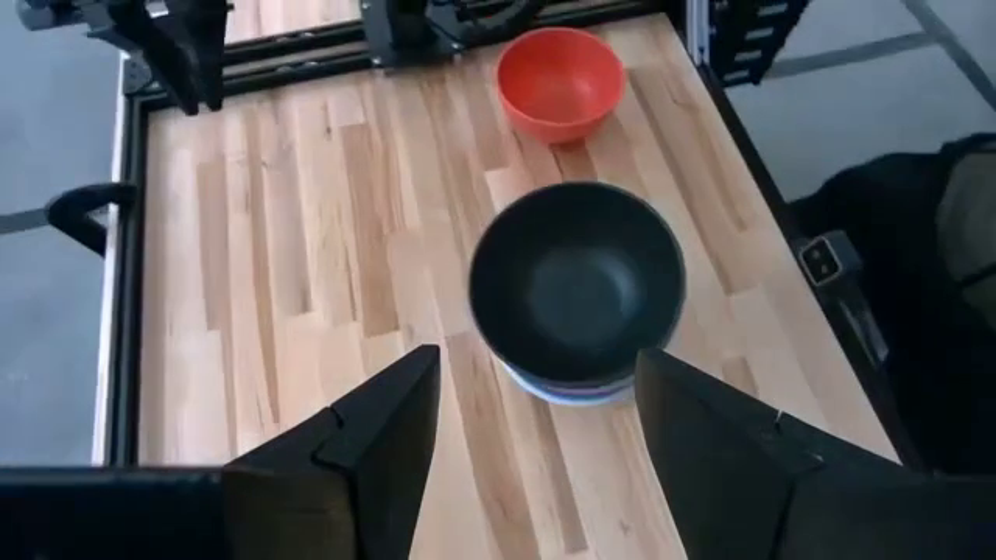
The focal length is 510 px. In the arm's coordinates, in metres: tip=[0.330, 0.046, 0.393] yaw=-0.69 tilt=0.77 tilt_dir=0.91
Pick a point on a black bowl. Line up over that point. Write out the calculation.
Black bowl: pixel (578, 287)
Going straight down, the gripper lands at: (528, 479)
Gap right in the image ≈ 0.041 m
Gap up in the image ≈ 0.135 m
Image right, in the arm's axes = (cos(yaw), sin(yaw)) = (cos(-0.69), sin(-0.69)) = (0.771, -0.637)
Image up, in the arm's axes = (-sin(yaw), cos(yaw)) = (0.637, 0.771)
Move = gap right · image right + gap up · image up = 0.041 · (0.771, -0.637) + 0.135 · (0.637, 0.771) = (0.118, 0.078) m
Target = tip + move = (0.330, 0.046) + (0.118, 0.078) = (0.448, 0.124) m
Length of the move = √(0.118² + 0.078²) = 0.141 m
Lined up already (within 0.02 m)? 0.141 ≥ 0.02, so no
